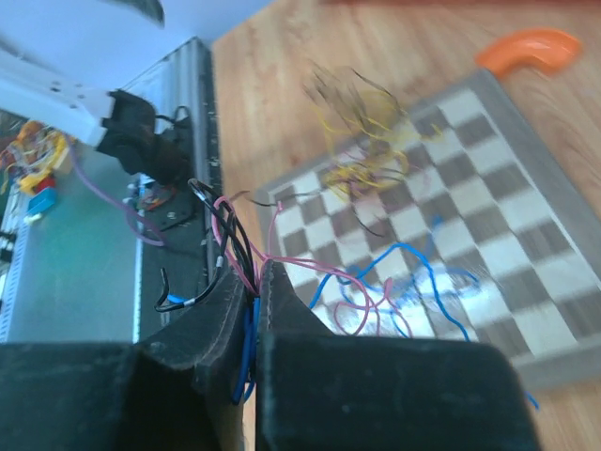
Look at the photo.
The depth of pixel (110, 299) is 23.3in.
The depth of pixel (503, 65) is 16.5in.
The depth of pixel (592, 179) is 14.0in.
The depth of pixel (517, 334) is 12.5in.
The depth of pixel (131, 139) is 20.0in.
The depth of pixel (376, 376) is 1.2in.
